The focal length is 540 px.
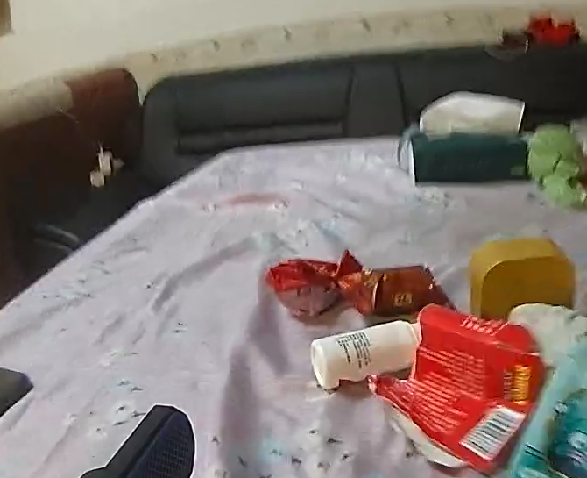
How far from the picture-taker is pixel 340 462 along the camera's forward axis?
0.844 feet

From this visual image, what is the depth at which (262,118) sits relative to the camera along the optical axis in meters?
1.818

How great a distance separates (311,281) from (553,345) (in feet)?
0.600

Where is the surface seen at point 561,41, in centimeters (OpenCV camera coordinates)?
(85.6, -67.3, 154.5)

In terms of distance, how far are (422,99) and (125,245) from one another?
1265 mm

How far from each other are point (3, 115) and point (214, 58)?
0.879m

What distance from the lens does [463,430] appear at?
249 millimetres

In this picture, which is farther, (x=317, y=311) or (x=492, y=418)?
(x=317, y=311)

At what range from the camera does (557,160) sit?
560 mm

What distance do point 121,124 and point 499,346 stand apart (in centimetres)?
201.4

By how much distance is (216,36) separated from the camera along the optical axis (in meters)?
2.037

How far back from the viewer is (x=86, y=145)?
1.867 meters

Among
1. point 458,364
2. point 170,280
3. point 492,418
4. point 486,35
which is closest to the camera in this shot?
point 492,418

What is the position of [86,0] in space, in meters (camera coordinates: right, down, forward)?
(-0.991, -1.049, 2.152)

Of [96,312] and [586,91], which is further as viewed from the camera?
[586,91]

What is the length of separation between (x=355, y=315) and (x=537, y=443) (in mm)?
200

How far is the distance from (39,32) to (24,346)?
2.386 metres

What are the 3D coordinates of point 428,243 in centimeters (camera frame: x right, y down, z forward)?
(12.6, 0.4, 49.3)

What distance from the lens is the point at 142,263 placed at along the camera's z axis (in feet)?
1.807

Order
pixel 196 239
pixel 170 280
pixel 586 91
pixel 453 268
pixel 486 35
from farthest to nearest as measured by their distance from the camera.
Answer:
pixel 486 35, pixel 586 91, pixel 196 239, pixel 170 280, pixel 453 268

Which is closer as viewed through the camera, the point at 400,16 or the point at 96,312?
the point at 96,312

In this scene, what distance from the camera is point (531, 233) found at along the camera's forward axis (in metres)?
0.474

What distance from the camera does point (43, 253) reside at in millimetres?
1633
